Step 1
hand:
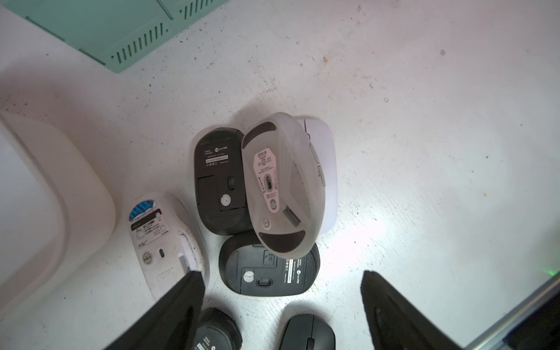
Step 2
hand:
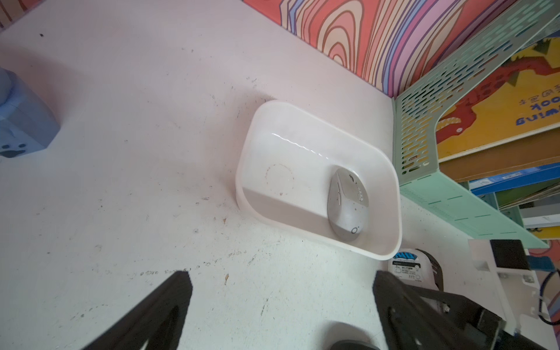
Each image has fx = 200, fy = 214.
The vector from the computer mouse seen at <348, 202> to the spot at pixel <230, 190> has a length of seventeen centimetres.
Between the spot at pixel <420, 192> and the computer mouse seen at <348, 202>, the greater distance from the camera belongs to the spot at pixel <420, 192>.
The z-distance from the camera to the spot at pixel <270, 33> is forty-one centimetres.
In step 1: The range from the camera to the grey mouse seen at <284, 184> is fourteen centimetres.
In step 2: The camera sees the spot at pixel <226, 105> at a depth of thirty-one centimetres.
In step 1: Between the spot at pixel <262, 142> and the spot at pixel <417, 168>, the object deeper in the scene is the spot at pixel <417, 168>.
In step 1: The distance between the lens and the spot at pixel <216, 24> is twenty-one centimetres.
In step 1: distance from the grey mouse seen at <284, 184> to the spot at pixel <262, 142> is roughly four centimetres
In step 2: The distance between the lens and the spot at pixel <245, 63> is thirty-five centimetres.
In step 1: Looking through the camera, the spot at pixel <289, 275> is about eighteen centimetres away.
